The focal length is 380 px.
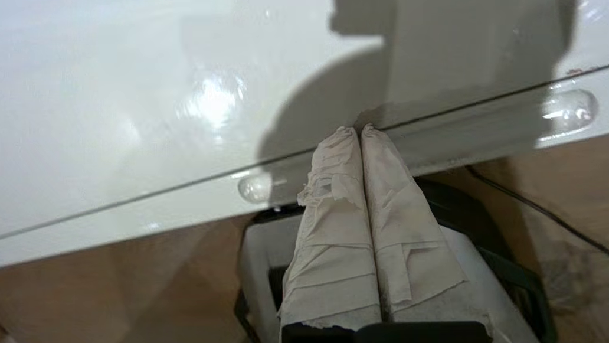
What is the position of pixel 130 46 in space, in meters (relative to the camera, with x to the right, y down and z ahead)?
(-0.056, -0.041, 0.126)

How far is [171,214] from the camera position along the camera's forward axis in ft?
0.540

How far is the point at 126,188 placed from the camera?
16.3 cm

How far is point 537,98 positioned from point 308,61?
2.49 inches

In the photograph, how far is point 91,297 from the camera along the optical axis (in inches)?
57.09

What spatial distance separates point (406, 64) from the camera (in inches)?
4.06

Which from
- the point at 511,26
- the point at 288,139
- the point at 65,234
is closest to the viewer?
the point at 511,26

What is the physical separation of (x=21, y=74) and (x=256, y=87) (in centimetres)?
9.7

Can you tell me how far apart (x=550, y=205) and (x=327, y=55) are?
77.7 cm

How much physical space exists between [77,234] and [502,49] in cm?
19.8

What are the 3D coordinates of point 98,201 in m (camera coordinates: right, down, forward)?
(-0.090, 0.013, 0.173)

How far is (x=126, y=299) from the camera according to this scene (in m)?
1.367

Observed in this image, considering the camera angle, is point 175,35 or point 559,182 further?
point 559,182

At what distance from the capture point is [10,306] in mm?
1688

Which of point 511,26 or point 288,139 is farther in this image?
point 288,139

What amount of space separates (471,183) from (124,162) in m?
0.733

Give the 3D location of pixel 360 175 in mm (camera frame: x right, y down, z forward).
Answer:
(14, 1, 98)

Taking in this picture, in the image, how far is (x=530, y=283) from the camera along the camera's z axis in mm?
586

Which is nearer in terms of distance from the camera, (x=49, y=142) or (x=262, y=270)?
(x=49, y=142)

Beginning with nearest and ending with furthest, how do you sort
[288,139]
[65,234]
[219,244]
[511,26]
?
[511,26], [288,139], [65,234], [219,244]

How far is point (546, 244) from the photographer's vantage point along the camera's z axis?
75.9cm

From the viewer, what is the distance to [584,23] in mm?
87
